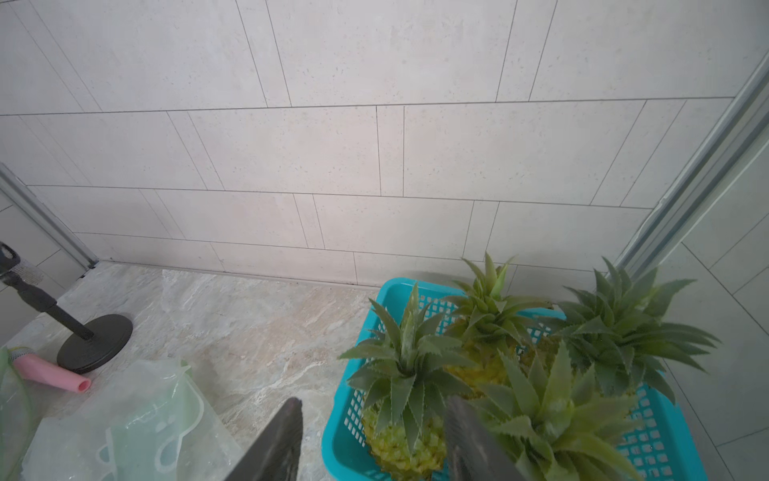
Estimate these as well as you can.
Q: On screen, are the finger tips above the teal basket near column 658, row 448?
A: yes
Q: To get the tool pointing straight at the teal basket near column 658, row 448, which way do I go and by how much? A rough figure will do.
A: right by 0.30 metres, then down by 0.21 metres
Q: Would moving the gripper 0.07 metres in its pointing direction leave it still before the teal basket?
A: yes
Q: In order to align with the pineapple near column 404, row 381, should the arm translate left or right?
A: right
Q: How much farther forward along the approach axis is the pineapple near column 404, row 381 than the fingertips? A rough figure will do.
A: 0.09 metres
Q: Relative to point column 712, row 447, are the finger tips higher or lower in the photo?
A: higher
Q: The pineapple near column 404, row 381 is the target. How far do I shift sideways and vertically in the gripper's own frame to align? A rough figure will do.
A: right by 0.02 metres, then down by 0.09 metres
